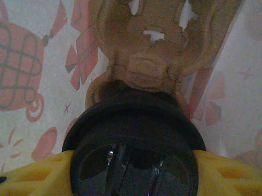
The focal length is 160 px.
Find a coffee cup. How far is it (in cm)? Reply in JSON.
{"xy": [135, 134], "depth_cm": 6.5}
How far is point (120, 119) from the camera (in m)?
0.07
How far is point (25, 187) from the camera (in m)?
0.06
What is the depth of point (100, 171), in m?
0.07
